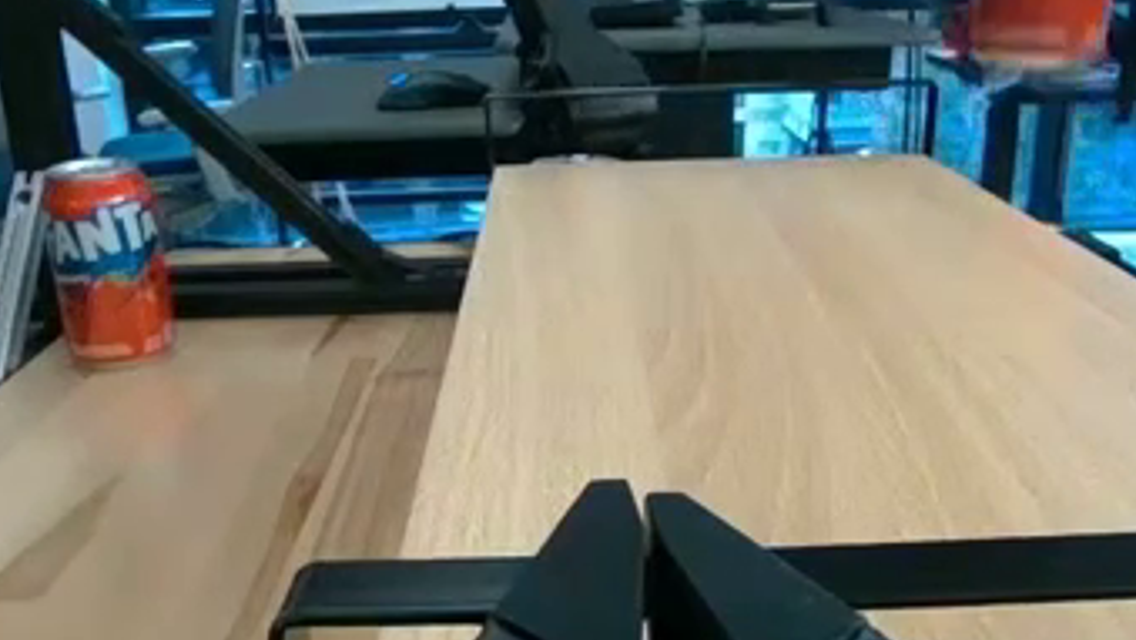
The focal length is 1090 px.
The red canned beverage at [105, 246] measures 6 cm across.
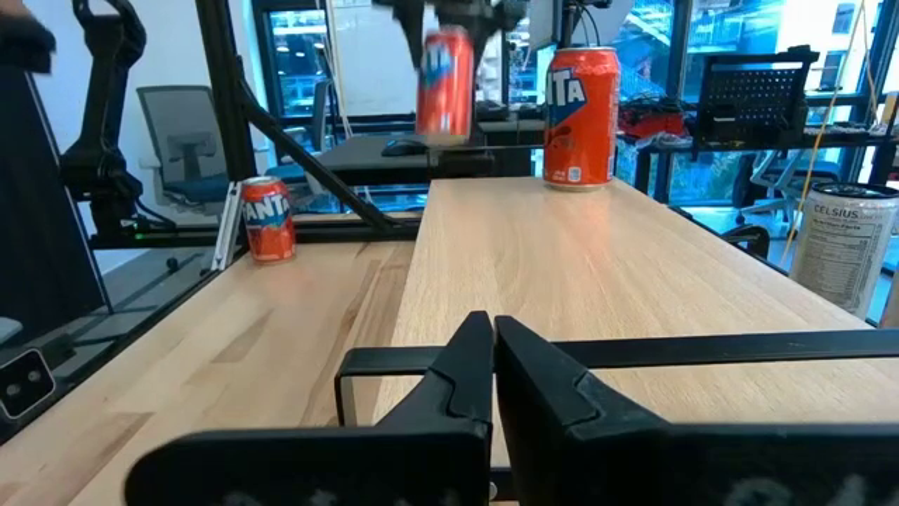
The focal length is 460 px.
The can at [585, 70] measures 6 cm across.
